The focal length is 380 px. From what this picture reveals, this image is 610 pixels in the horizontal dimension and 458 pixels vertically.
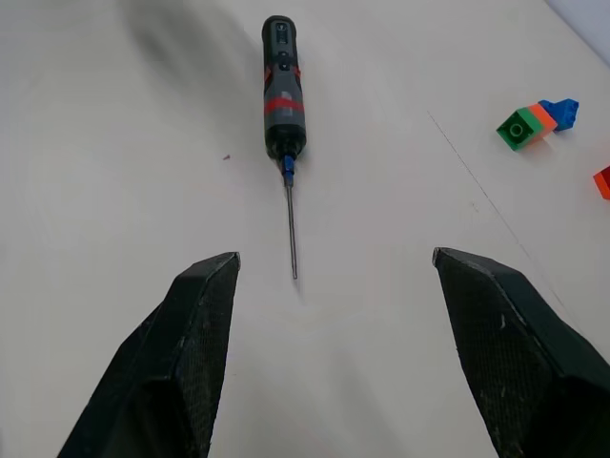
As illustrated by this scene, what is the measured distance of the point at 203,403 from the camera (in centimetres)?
7.0

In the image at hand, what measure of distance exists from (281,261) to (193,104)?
15.4cm

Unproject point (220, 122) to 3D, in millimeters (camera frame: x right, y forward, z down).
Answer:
(-66, 310, -89)

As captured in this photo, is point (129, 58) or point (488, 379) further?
point (129, 58)

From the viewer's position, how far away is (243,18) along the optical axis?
15.03 inches

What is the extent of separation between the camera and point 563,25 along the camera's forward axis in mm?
605

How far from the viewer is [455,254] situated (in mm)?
96

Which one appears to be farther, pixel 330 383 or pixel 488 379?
pixel 330 383

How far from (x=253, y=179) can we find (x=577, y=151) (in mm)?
403

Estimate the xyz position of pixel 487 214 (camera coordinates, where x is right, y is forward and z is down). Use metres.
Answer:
(0.180, 0.358, -0.015)

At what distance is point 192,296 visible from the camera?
0.235 feet

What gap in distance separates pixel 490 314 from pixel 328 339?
18.4 centimetres

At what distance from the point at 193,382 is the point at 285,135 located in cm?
23.9

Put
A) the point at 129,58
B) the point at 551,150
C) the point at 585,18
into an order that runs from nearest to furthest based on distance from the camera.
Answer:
the point at 129,58
the point at 551,150
the point at 585,18

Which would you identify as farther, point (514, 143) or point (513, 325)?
point (514, 143)

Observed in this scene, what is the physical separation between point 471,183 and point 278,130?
209 millimetres

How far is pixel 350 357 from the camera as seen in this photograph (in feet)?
0.801

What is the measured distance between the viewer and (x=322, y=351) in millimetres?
242

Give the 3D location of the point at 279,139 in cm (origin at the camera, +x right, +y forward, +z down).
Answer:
(-1.6, 28.3, -6.8)

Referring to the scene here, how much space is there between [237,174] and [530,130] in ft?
0.988

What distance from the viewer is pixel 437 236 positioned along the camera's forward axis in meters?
0.322

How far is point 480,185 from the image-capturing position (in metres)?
0.373

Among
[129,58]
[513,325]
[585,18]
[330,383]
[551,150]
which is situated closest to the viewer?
[513,325]
